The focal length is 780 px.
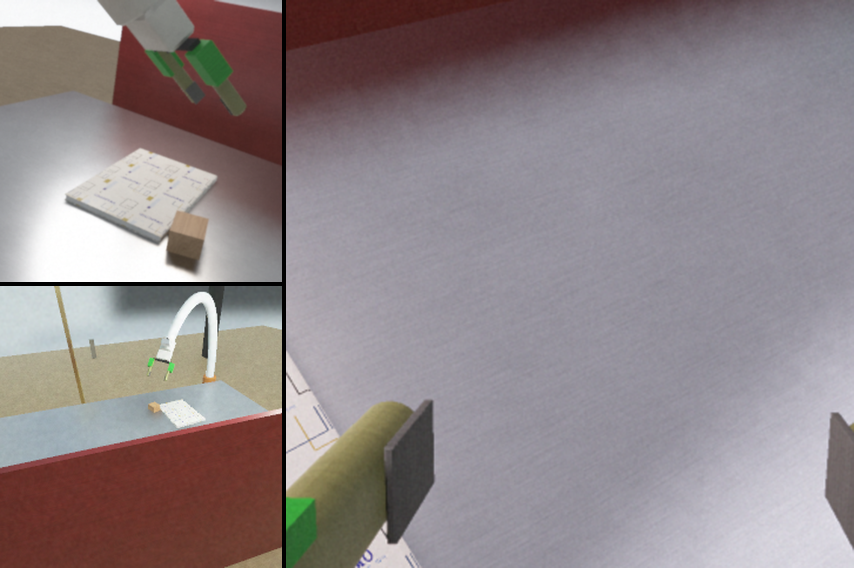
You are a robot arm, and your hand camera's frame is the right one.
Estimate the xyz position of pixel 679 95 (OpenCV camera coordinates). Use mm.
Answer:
(73, -125, 518)

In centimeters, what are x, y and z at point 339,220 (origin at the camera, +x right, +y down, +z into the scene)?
(-12.1, -3.3, 42.1)

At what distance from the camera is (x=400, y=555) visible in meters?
0.317

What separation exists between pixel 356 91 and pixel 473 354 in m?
0.194

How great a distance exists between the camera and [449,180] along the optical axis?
17.64 inches

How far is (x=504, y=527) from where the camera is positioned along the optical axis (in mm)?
339

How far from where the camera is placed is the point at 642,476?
0.360 m

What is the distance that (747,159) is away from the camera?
0.492m

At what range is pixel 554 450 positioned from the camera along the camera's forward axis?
362 millimetres

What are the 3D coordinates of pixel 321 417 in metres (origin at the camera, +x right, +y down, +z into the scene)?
(-0.107, 0.058, 0.346)

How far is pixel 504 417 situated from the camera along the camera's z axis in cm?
36.8

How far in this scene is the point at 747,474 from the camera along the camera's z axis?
0.367 m

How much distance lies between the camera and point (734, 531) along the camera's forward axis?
1.150 ft
